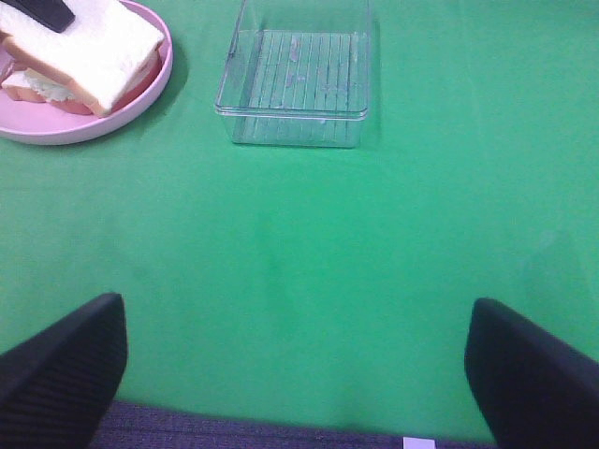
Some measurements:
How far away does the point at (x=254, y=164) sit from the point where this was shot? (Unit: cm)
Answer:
Approximately 41.8 centimeters
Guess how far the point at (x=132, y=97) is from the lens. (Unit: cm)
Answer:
Approximately 44.6 centimeters
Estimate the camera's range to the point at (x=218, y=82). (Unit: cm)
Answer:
Approximately 47.9 centimeters
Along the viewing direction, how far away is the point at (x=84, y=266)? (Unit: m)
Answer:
Approximately 0.372 meters
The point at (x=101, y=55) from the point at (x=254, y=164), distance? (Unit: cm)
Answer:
Approximately 16.7 centimeters
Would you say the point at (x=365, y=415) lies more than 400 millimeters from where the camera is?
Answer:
Nope
